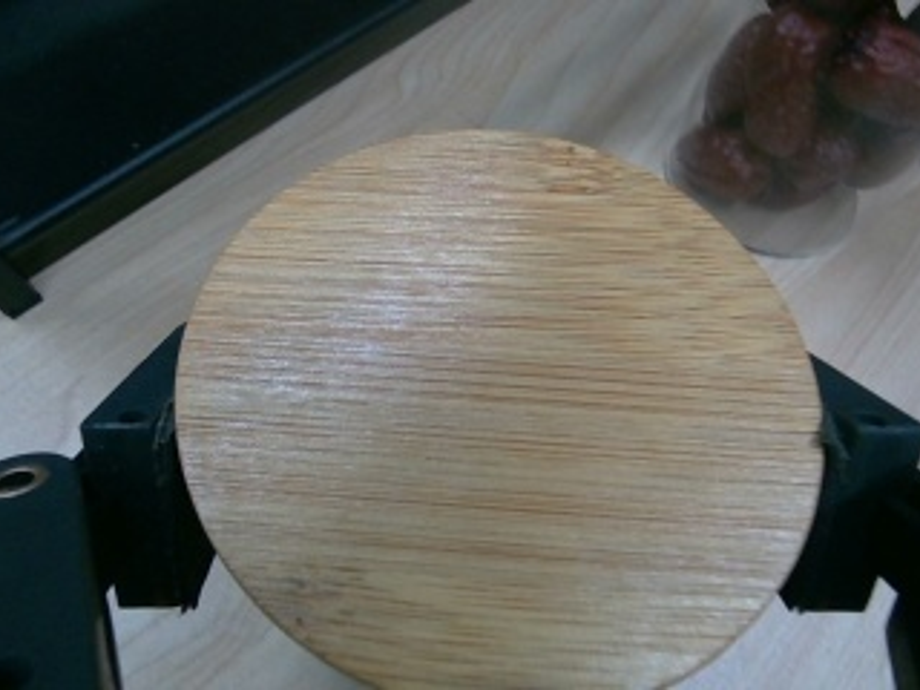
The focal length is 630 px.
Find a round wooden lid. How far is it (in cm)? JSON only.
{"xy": [495, 401], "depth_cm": 7.2}
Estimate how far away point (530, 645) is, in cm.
6.3
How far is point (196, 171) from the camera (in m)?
0.198
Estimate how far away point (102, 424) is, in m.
0.073
